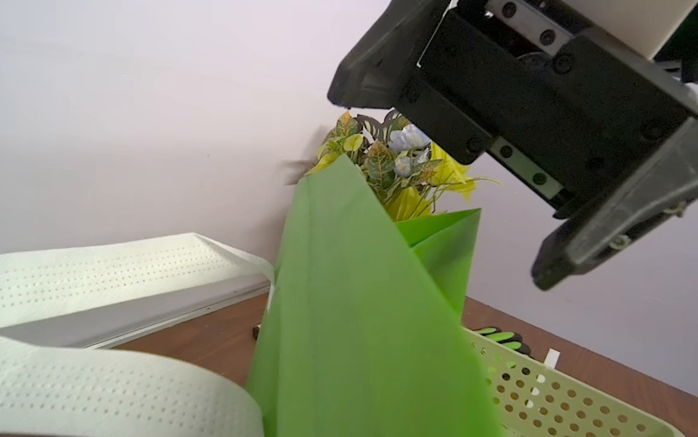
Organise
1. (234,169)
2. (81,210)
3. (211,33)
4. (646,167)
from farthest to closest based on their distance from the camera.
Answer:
1. (234,169)
2. (211,33)
3. (81,210)
4. (646,167)

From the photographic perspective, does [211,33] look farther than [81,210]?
Yes

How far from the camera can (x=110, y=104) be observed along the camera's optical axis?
0.398 meters

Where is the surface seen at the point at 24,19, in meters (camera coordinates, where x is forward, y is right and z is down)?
(0.316, -0.275, -0.158)

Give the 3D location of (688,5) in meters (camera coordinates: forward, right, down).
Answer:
(0.168, 0.110, -0.066)

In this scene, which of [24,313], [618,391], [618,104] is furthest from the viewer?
[618,391]

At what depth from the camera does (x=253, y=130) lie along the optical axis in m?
0.590

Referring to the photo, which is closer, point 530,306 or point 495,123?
point 495,123

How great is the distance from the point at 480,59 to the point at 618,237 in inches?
3.53

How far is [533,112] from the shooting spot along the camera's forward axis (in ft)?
0.627

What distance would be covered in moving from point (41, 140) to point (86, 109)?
0.052 metres

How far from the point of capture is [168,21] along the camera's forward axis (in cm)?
43.3

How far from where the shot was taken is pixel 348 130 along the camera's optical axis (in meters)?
0.671

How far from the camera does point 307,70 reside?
0.654 m

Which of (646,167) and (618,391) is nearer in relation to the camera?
(646,167)

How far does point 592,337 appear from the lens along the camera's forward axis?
863 millimetres

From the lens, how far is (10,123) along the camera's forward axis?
0.323 metres

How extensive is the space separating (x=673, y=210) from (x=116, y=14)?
441mm

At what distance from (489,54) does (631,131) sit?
0.059 meters

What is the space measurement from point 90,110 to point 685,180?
0.440 metres

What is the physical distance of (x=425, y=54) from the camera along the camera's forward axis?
204mm

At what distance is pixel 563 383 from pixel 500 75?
0.408 meters

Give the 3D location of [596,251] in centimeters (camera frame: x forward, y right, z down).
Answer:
(14.2, 7.3, 1.0)
